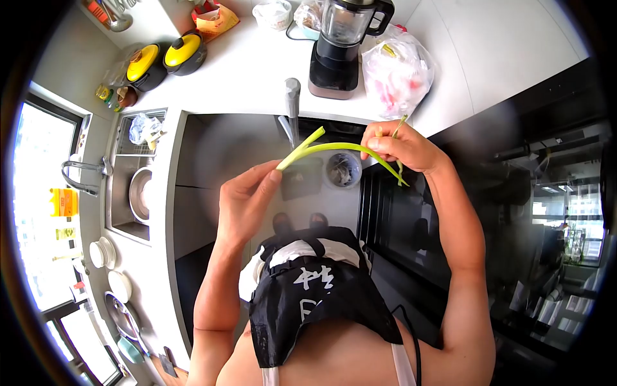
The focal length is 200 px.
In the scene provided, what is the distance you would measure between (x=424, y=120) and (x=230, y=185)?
27.92 inches

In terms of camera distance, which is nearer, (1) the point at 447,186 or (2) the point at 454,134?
(1) the point at 447,186

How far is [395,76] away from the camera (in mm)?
584

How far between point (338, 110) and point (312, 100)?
0.114 m

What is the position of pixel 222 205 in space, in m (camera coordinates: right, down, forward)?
(-0.120, 0.027, 0.237)

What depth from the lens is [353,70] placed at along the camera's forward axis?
69.0cm

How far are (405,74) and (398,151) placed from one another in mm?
536

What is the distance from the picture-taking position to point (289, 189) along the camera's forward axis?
1.350m

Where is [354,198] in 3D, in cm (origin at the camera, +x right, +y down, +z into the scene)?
(29.1, 10.0, 146.6)

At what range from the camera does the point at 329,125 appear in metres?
1.178

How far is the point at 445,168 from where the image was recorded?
25.5cm

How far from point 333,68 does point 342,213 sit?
1030mm

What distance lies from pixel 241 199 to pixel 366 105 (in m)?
0.645

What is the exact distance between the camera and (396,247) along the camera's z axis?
144.0 centimetres

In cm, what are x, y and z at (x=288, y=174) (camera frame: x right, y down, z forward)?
(-18.6, -6.9, 136.2)

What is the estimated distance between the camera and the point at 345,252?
485mm

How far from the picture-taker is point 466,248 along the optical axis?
0.259 meters

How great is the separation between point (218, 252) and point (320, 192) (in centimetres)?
112.2

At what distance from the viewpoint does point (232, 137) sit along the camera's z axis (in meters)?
1.019
